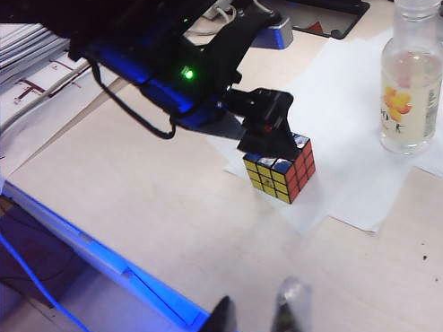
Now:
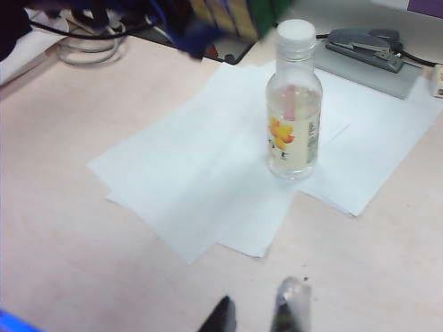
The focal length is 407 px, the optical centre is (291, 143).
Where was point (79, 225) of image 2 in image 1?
[200, 193]
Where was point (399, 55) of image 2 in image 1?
out of view
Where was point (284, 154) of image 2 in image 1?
[399, 126]
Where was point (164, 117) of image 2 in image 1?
hidden
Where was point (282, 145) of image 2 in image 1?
[398, 117]
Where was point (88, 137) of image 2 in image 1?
hidden
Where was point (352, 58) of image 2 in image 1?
out of view
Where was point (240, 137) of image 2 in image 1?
[349, 112]
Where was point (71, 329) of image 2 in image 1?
[196, 288]
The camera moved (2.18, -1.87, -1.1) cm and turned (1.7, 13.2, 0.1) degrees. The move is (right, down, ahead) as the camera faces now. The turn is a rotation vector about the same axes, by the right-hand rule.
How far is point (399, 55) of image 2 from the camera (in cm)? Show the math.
In image 1: out of view, so can't triangulate
Depth by eye ~ 69.1 cm
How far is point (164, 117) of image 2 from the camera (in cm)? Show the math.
In image 1: hidden, so can't triangulate
Depth by eye ~ 59.9 cm
